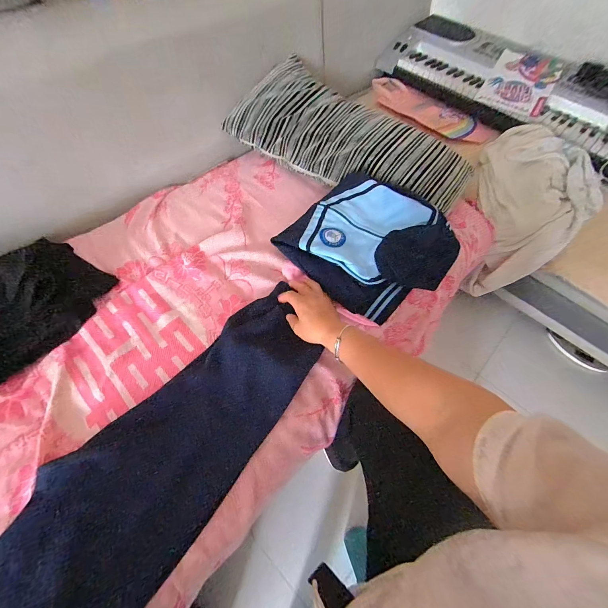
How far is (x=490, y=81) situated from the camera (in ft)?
4.188

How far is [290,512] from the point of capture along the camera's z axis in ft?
2.459

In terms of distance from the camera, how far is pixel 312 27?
993 millimetres

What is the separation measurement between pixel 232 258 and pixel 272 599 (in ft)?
2.567

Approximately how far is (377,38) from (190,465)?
222.6cm

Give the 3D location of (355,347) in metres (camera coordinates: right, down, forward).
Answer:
(0.074, 0.062, 0.421)

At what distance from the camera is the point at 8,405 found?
45.6 centimetres

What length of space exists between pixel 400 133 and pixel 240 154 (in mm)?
496

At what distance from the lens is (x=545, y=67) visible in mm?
1452

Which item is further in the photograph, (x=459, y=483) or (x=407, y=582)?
(x=459, y=483)

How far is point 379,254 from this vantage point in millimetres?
574

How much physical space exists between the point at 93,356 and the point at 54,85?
2.041 feet

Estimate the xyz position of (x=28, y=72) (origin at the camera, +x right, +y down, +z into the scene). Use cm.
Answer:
(-57.4, -48.2, 60.6)

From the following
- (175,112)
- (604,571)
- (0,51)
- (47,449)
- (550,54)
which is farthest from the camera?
(550,54)

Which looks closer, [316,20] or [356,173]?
[356,173]

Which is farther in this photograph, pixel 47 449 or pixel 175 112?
pixel 175 112

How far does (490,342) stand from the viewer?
4.319ft

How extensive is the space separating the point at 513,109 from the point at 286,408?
1491 mm

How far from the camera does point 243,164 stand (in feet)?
2.894

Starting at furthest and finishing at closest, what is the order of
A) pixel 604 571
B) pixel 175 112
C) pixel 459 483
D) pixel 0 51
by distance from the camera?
pixel 175 112
pixel 0 51
pixel 459 483
pixel 604 571

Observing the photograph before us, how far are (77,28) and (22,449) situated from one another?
2.744 feet

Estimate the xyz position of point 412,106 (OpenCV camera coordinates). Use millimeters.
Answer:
(471, -860, 1265)

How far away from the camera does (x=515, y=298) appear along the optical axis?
1111mm
